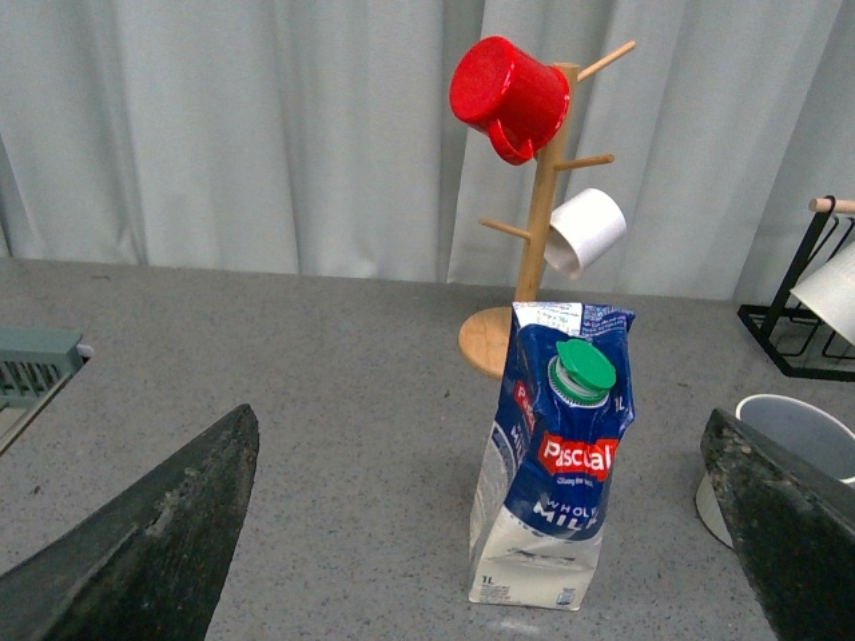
Would turning the camera to the left make the cup drift toward the edge of the frame?

yes

Which way, left or right, should you tell someone standing behind the camera and facing the same way to turn so the cup is straight ahead?

right

